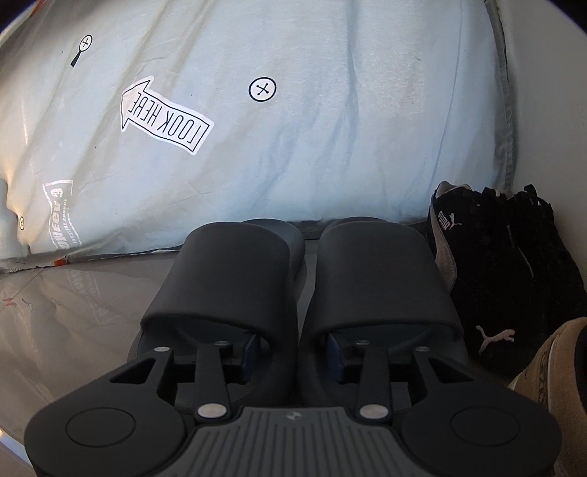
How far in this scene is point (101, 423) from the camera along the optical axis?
1.65 inches

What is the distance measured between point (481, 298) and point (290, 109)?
243 mm

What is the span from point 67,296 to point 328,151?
1.214 ft

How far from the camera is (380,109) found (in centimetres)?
25.6

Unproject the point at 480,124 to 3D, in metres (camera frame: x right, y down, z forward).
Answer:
(0.237, -0.178, 0.255)

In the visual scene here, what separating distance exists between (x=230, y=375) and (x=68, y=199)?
420 mm

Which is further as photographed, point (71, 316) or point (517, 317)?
point (71, 316)

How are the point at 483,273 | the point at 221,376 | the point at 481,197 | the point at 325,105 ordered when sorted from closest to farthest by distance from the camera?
the point at 221,376, the point at 483,273, the point at 481,197, the point at 325,105

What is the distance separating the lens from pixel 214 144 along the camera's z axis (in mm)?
267

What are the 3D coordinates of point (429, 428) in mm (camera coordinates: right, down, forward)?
(29, 34, 45)

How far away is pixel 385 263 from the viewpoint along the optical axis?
0.138m

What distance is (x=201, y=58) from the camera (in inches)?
8.33

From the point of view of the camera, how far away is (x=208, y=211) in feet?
1.016

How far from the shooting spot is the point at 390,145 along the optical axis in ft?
0.914

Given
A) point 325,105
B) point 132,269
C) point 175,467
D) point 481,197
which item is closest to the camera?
point 175,467

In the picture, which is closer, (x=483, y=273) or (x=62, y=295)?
(x=483, y=273)

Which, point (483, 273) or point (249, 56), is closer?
point (483, 273)

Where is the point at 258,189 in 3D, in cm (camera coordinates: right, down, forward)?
(-3.9, -8.3, 29.7)

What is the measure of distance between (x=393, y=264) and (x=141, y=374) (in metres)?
0.123

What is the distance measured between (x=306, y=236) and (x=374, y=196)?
0.314 ft

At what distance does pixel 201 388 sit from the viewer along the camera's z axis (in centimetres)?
6.3

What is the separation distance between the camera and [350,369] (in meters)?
0.084
